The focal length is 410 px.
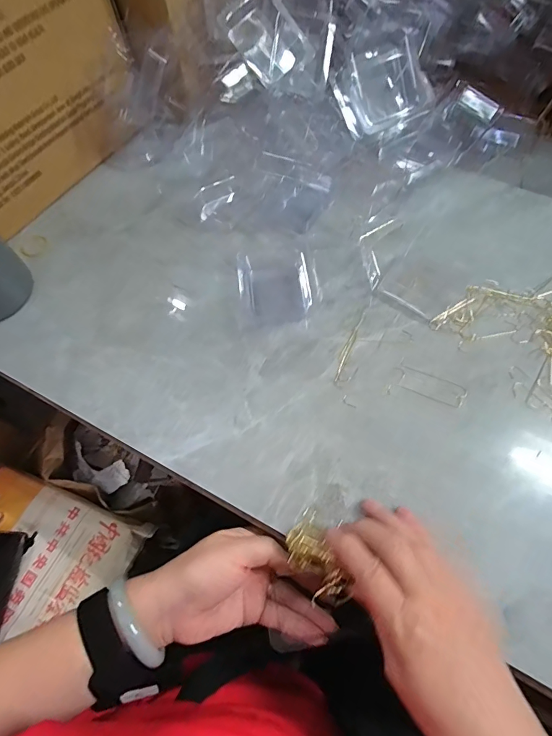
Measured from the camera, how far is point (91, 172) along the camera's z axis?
519 mm

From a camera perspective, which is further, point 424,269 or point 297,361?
point 424,269

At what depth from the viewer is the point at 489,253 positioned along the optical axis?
0.435 meters

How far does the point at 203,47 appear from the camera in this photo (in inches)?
19.78

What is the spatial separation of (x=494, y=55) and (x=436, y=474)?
574 mm

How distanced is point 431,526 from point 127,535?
443 mm

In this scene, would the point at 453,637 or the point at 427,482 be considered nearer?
the point at 453,637

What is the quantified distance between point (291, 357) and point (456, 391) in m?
0.152

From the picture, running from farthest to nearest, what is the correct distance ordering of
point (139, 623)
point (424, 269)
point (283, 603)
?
point (424, 269) > point (283, 603) > point (139, 623)

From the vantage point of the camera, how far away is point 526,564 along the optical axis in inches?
11.86

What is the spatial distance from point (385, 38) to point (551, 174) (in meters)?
0.250

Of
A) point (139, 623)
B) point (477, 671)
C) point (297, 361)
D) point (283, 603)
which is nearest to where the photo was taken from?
point (477, 671)

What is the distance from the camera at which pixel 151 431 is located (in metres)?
0.359

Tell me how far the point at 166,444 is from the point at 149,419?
3.0 cm

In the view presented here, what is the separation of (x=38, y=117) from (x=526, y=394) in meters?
0.570

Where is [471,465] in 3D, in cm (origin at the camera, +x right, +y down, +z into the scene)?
(16.1, 8.0, 33.4)

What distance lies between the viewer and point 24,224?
48.1 centimetres

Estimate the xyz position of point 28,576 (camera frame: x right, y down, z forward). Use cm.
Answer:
(-34.2, 28.8, 55.9)

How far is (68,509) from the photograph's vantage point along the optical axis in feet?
1.979

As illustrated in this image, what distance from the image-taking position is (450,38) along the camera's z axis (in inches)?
21.68

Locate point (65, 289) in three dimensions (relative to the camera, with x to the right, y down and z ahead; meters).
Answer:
(-0.225, -0.084, 0.434)

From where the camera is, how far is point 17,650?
0.278 metres
